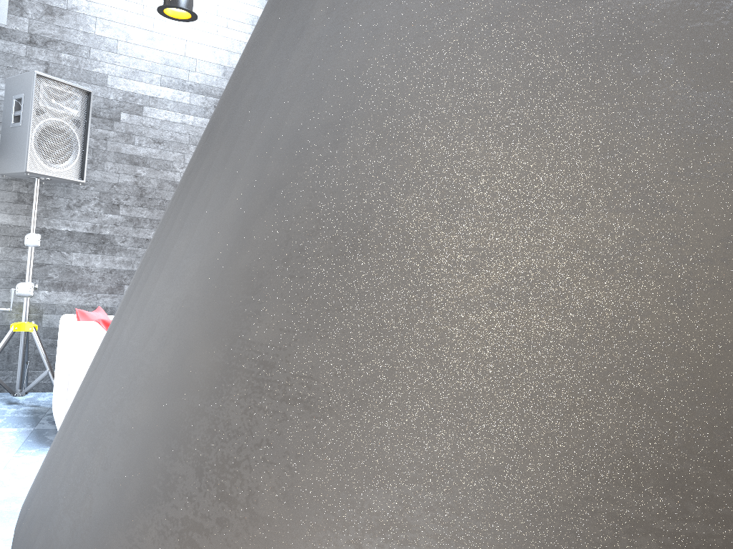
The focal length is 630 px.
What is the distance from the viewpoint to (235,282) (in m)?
0.25

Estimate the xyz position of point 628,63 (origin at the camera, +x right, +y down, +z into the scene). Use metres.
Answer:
(0.08, -0.06, 0.18)

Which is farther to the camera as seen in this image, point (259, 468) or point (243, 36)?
point (243, 36)

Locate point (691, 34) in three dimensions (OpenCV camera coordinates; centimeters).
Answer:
(9, -7, 18)

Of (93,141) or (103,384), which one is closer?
(103,384)

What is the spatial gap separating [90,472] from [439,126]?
0.69 ft

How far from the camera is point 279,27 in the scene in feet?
1.14

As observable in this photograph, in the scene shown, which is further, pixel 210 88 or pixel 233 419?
pixel 210 88

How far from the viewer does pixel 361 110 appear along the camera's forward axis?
0.24 meters

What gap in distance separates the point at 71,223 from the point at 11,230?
1.37 ft

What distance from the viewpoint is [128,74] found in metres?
5.16

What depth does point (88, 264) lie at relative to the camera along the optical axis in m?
5.06

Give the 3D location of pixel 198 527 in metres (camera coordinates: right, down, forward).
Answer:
(-0.05, 0.08, 0.21)

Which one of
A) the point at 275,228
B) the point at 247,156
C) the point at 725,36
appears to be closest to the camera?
the point at 725,36

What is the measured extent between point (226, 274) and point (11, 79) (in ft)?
16.3

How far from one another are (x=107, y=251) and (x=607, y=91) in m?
5.40

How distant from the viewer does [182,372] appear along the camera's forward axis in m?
0.25

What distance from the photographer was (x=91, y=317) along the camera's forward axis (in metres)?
3.95

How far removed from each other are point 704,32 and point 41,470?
1.31 feet

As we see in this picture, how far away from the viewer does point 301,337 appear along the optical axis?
213 mm

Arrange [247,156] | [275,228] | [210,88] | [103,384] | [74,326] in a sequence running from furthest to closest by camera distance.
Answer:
[210,88]
[74,326]
[103,384]
[247,156]
[275,228]

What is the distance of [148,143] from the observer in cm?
525

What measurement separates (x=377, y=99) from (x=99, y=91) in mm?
5444
